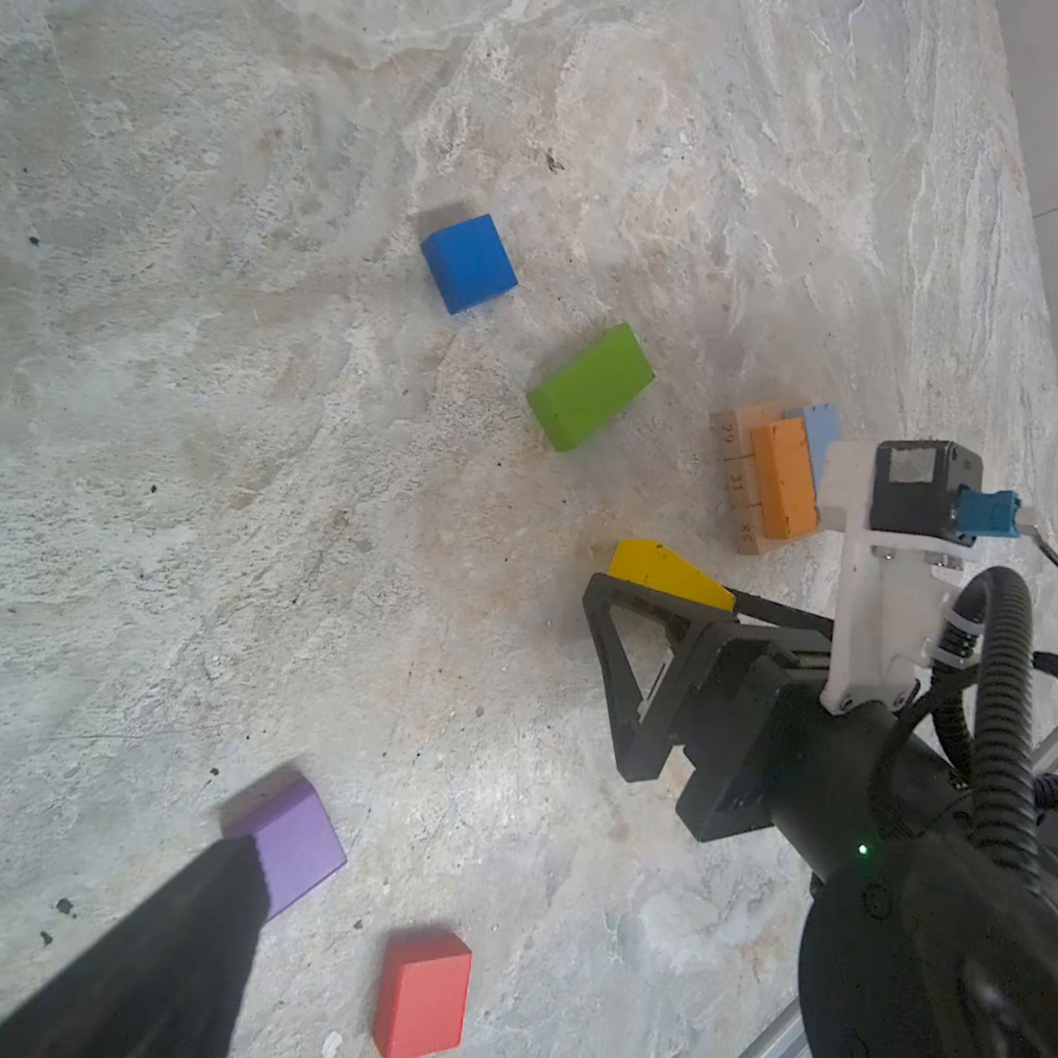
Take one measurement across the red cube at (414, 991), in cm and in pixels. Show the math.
Real size: about 3.4 cm
Edges: (377, 987), (467, 998)
Apparent size = sqrt((467 - 377)^2 + (998 - 987)^2) = 91 px
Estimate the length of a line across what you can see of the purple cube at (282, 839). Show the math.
Real size: about 3.1 cm
Edges: (260, 807), (314, 885)
Apparent size = sqrt((314 - 260)^2 + (885 - 807)^2) = 95 px
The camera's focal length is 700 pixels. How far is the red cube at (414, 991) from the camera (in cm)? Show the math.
Depth = focal length * real size / apparent size = 700 * 3.4 / 91 = 26.2 cm
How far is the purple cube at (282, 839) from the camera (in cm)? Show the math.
Depth = focal length * real size / apparent size = 700 * 3.1 / 95 = 22.8 cm
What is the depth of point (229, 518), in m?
0.245
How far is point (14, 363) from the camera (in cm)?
21.5
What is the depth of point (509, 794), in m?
0.298
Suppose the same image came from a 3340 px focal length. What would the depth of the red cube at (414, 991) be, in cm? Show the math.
Depth = focal length * real size / apparent size = 3340 * 3.4 / 91 = 124.8 cm
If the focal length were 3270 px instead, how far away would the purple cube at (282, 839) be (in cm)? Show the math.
Depth = focal length * real size / apparent size = 3270 * 3.1 / 95 = 106.7 cm
